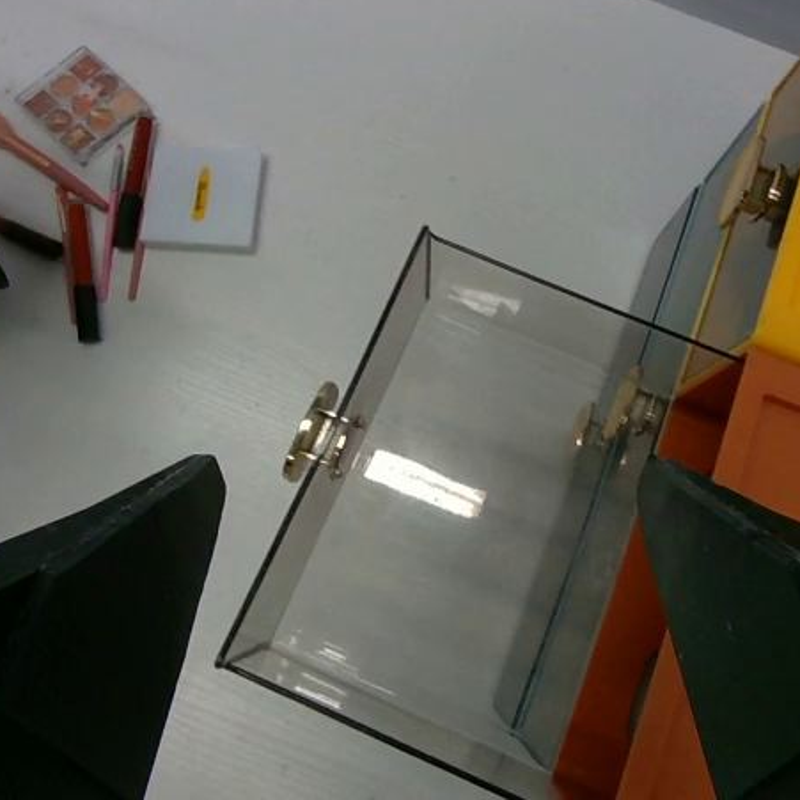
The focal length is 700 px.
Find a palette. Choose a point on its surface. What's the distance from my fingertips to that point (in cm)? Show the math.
Where the fingertips would meet: at (425, 469), depth ≈ 14.9 cm
Palette: at (84, 94), depth ≈ 50.1 cm
Ahead = object depth - fingertip depth = 50.1 - 14.9 = 35.2 cm
Right of the fingertips ≈ -24.6 cm
Down from the fingertips ≈ -22.1 cm
Distance = √(ahead² + right² + down²) = √(35.2² + (-24.6)² + (-22.1)²) = 48.3 cm
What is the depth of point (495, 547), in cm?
43.7
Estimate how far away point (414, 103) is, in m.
0.516
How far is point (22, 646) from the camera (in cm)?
7.8
